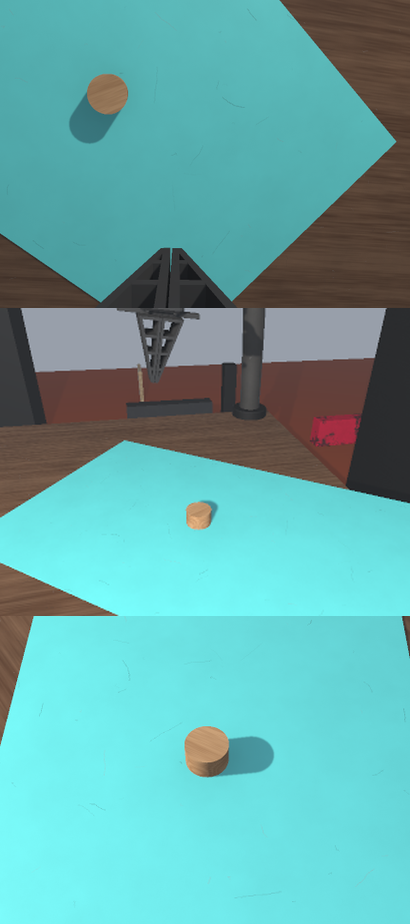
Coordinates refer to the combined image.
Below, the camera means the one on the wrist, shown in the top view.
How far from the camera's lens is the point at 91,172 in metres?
0.34

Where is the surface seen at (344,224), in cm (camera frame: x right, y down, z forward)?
(17.2, 8.8, 41.9)

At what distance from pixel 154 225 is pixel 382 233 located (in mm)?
292

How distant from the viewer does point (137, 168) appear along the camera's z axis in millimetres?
346

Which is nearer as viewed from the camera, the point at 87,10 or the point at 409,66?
the point at 87,10

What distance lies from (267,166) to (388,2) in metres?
0.21

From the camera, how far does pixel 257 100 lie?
0.35 m

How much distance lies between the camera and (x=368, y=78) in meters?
0.38

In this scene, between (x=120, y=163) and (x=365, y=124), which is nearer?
(x=120, y=163)

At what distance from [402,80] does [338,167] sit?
11.9cm

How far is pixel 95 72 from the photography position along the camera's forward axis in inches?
12.36

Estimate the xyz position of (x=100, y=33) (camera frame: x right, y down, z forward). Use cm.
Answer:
(-10.2, -11.6, 30.7)

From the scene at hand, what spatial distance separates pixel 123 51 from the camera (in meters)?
0.32

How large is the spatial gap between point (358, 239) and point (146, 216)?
27.1cm

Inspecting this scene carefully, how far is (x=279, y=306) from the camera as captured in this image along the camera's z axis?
0.43m

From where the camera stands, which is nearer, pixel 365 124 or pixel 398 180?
pixel 365 124

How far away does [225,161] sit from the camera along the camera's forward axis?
14.36 inches
